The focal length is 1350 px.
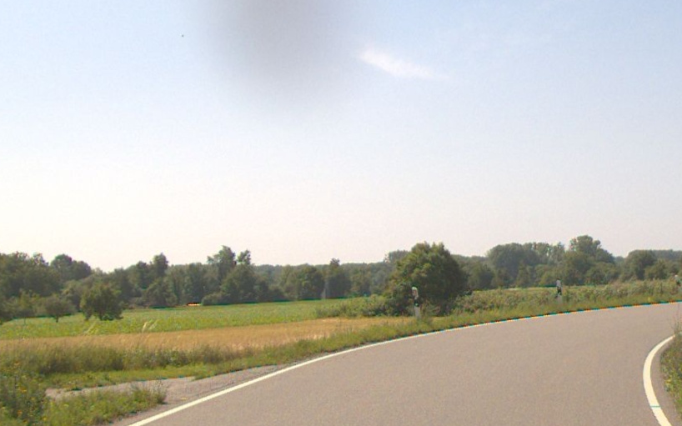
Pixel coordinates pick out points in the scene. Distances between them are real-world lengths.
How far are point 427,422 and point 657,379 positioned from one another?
6505 millimetres

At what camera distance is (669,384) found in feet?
60.3

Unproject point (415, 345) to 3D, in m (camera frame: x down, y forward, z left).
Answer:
(2.64, 28.16, -1.55)

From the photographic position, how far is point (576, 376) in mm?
20534

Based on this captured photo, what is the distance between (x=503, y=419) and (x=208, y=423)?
3.22m

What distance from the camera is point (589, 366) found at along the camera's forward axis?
2266 centimetres

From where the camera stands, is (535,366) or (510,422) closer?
(510,422)

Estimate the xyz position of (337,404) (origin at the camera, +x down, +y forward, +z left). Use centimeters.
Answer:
(220, 1629, 4)

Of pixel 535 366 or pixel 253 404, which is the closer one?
pixel 253 404

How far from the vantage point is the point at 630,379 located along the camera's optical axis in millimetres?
19763

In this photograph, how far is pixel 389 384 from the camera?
749 inches

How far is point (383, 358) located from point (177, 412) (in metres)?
9.23

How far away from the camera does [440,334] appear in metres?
32.9

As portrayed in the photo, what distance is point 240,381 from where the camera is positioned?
1962 cm

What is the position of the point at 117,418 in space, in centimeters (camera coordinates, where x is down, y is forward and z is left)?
(209, 1464, 235)

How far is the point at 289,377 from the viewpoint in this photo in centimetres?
2053

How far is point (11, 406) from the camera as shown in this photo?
12.9m

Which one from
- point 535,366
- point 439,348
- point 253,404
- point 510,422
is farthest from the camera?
point 439,348

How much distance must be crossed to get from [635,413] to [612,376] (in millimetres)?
5048

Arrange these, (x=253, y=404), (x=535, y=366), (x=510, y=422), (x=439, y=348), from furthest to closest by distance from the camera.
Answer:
(x=439, y=348), (x=535, y=366), (x=253, y=404), (x=510, y=422)

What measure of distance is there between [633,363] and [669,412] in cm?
807

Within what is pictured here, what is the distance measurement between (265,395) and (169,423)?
330cm

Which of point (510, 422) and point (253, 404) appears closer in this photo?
point (510, 422)
